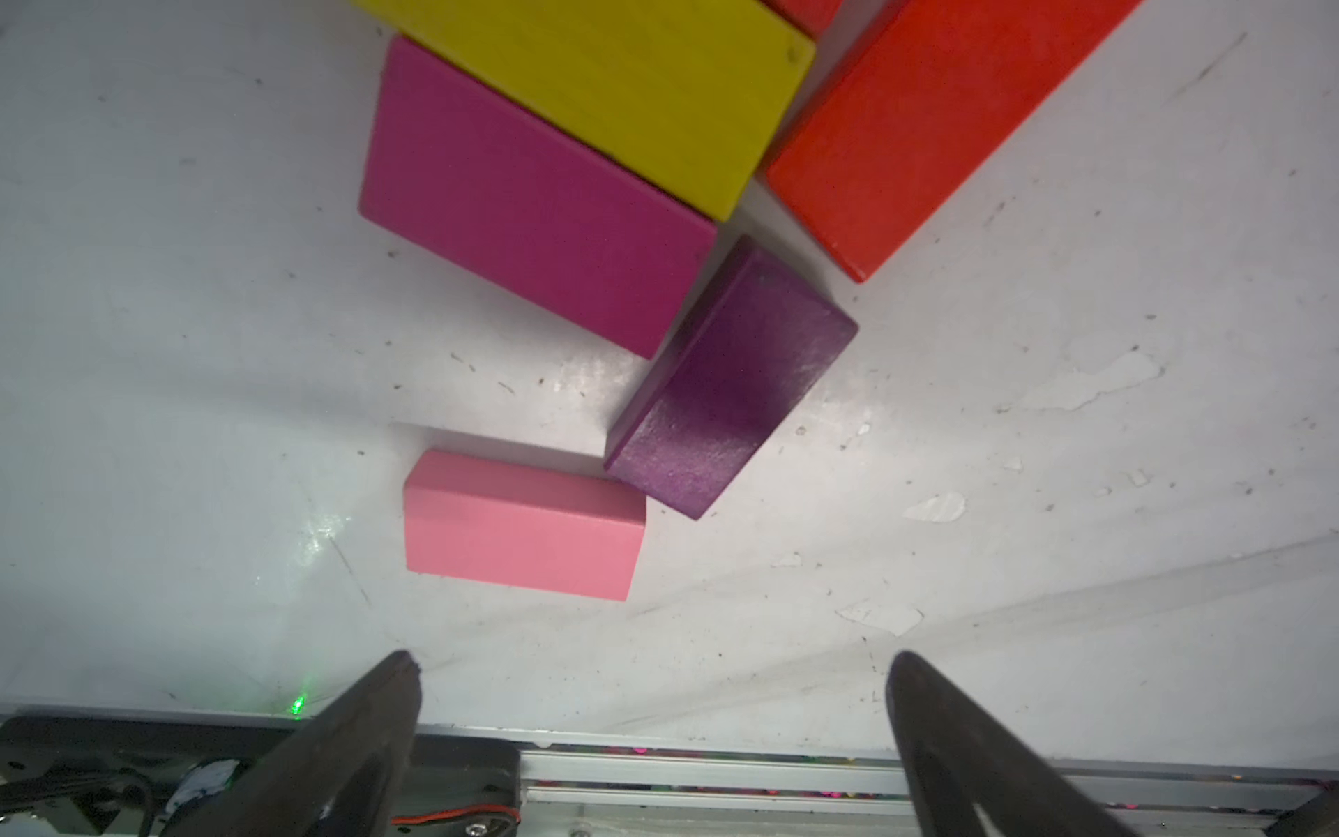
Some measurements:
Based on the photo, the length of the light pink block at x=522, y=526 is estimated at 6 cm.
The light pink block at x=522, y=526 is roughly 3 cm across.
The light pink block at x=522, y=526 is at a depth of 12 cm.
